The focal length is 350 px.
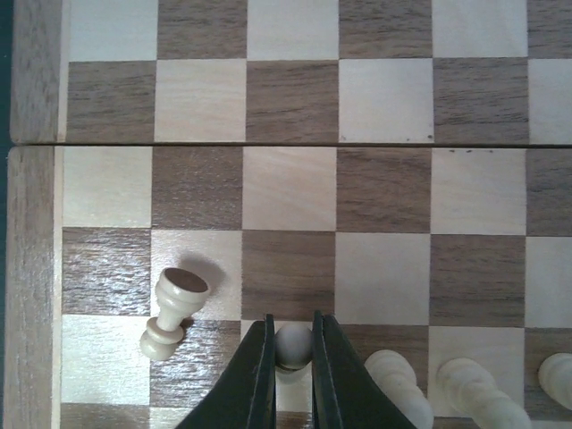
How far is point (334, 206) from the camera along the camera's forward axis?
114mm

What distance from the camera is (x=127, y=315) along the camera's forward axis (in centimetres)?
11.7

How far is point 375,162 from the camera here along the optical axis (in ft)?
0.37

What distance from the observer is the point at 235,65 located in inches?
4.58

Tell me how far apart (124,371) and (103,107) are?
0.09 metres

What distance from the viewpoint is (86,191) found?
4.62 inches

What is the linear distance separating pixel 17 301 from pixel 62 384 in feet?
0.11

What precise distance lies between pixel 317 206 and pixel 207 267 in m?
0.04

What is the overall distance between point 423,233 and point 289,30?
0.08 metres

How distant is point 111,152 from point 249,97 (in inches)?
1.97

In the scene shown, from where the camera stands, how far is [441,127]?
0.11 meters

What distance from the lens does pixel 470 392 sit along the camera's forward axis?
0.321 ft

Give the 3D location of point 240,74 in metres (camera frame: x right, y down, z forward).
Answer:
(-0.014, -0.047, 0.116)

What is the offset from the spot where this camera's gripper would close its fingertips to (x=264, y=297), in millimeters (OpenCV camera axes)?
(-8, -7, 19)

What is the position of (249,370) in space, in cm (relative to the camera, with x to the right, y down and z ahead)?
(-0.6, 2.8, 6.4)

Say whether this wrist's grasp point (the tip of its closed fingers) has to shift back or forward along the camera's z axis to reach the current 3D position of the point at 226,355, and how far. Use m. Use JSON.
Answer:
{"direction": "forward", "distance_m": 0.020}

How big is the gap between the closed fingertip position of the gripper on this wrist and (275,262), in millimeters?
27

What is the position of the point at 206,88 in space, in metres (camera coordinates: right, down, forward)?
(-0.025, -0.042, 0.116)

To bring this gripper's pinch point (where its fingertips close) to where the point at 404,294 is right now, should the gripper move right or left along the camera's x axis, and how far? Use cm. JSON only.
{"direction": "right", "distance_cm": 3.7}

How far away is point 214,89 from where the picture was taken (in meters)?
0.12

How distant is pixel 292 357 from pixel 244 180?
5.9 cm

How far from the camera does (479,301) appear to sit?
0.367ft
